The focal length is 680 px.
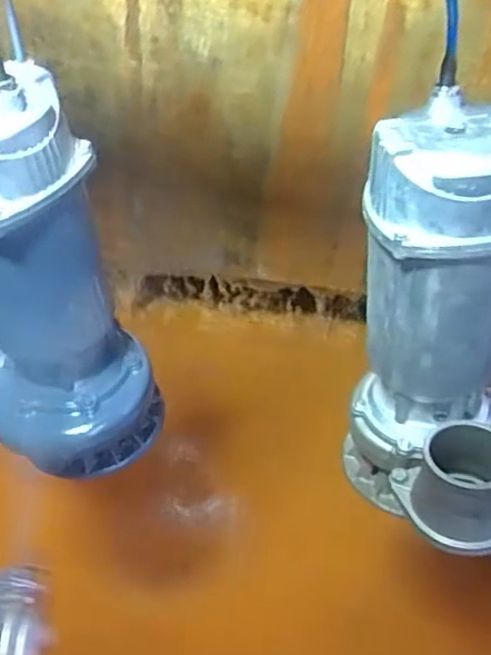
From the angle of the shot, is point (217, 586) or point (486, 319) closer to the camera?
point (486, 319)

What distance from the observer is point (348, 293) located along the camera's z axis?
1.534m

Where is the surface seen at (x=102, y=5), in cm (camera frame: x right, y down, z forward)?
(-25.6, -57.4, 121.6)

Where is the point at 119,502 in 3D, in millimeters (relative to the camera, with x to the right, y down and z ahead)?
(-258, 357, 1367)

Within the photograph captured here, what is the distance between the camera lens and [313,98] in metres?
1.262

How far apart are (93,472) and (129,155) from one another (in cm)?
86.9

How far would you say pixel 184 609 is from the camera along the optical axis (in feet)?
3.954

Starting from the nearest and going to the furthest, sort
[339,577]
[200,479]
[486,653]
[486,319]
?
1. [486,319]
2. [486,653]
3. [339,577]
4. [200,479]

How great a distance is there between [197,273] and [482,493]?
1095 millimetres

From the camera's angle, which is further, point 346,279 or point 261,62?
point 346,279

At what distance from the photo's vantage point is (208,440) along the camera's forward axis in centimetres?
142.9

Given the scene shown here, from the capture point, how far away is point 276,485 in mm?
1412

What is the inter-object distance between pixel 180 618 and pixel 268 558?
204mm

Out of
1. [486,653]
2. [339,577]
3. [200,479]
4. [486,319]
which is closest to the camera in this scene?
[486,319]

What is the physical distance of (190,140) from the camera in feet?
4.429

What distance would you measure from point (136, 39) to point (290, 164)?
36.6 centimetres

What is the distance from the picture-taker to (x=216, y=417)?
146.8cm

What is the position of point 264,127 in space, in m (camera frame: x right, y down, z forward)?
(0.035, -0.379, 1.309)

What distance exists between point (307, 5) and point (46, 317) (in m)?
0.856

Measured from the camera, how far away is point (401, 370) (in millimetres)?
617

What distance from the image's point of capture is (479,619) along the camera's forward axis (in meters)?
1.182

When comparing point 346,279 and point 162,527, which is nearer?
point 162,527

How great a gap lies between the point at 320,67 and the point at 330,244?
0.344m
